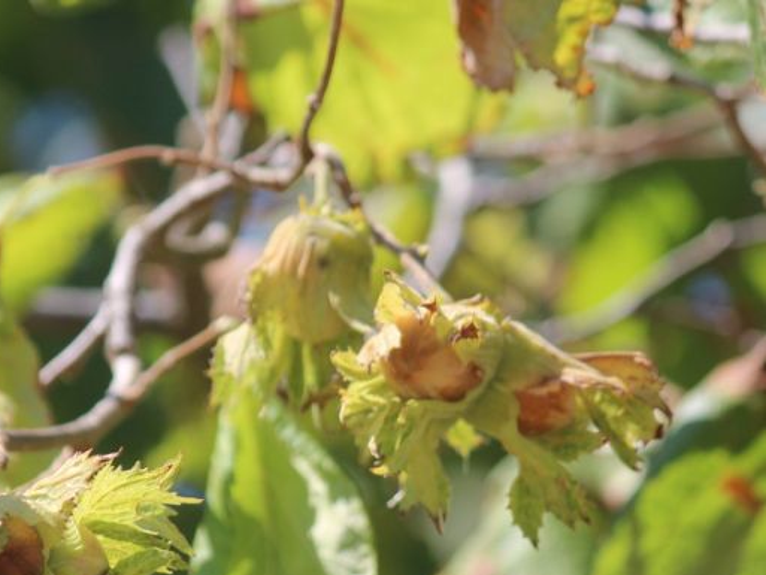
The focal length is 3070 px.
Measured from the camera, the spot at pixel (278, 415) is 0.643 metres away.
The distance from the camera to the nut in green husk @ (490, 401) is 0.562 metres.
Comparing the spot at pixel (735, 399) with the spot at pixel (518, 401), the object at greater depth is the spot at pixel (735, 399).
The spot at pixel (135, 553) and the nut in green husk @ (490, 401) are 0.073 metres apart.
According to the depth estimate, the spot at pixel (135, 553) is 0.539 metres from the camera.
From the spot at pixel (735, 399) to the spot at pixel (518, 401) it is 0.172 metres.
